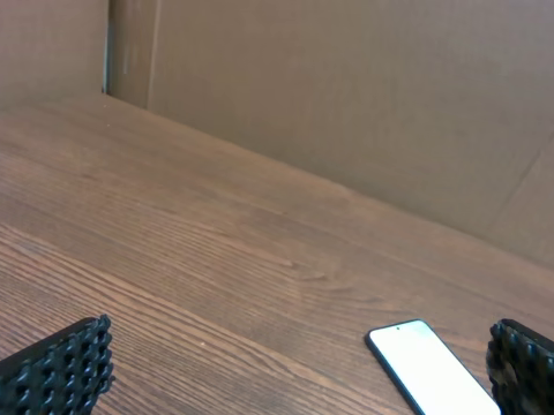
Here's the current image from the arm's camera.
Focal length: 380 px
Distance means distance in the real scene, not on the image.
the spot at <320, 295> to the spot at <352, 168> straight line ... 11.7in.
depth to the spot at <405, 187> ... 23.5in.
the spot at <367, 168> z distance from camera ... 23.9in.
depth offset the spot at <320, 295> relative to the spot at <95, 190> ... -2.4in.
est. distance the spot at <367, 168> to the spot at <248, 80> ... 9.5in.
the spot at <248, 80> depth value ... 24.2in.
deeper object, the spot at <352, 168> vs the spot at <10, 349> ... The spot at <352, 168>.
